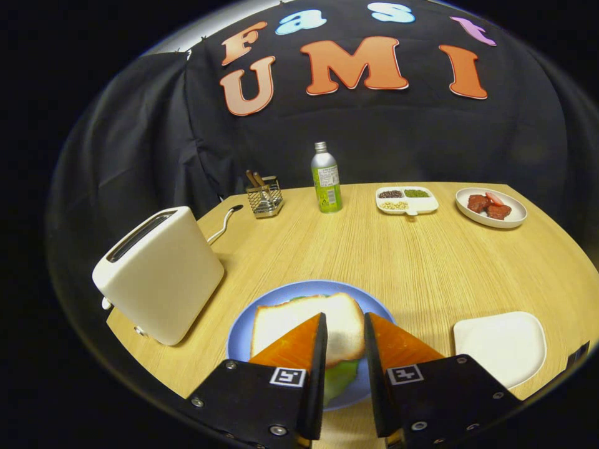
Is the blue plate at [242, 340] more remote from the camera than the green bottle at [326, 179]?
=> no
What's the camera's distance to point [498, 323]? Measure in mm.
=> approx. 130 millimetres
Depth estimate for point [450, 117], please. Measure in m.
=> approx. 0.479 metres
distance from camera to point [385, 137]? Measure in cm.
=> approx. 63.9 centimetres
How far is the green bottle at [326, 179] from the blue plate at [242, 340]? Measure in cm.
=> approx. 43.1 centimetres
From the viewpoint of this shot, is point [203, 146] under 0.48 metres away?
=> no
